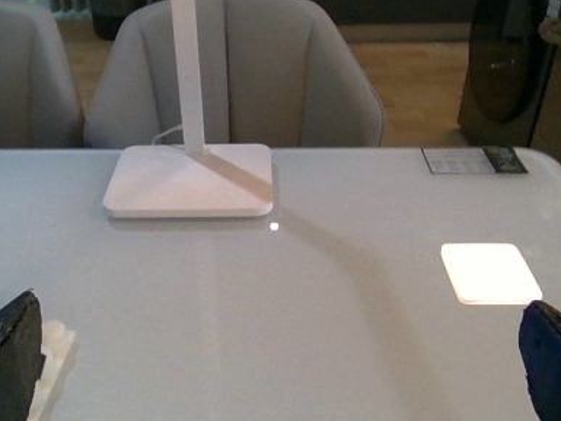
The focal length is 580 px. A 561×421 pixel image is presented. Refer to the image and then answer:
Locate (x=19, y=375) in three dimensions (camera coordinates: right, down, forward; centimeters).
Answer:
(-4.1, 2.6, 8.8)

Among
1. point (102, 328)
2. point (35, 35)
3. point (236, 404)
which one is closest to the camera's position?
point (236, 404)

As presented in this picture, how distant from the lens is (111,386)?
521 millimetres

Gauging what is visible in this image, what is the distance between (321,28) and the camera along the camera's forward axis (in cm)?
103.5

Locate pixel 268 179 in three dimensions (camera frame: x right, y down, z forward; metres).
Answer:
(-0.017, -0.042, 0.790)

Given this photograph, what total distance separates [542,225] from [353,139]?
1.194 feet

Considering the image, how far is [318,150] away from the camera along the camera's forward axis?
0.892m

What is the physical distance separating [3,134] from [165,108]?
29.7cm

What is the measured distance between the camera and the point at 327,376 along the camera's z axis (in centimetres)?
54.7

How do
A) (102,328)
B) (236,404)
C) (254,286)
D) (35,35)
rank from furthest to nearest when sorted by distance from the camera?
(35,35)
(254,286)
(102,328)
(236,404)

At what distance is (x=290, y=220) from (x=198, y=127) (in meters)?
0.194

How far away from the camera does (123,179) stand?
0.781 m

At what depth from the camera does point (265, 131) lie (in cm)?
111.3

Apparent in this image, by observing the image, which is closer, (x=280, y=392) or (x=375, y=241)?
(x=280, y=392)

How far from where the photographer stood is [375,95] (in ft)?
3.323

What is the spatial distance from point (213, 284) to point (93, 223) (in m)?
0.197

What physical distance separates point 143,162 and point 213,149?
10.5 centimetres

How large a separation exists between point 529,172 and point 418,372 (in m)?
0.431

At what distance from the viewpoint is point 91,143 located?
3.156 ft

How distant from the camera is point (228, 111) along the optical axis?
112.0cm

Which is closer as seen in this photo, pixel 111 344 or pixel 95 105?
pixel 111 344

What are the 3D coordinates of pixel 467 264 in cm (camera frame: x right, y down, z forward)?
(21.2, 6.1, 68.6)

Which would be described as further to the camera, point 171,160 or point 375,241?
point 171,160
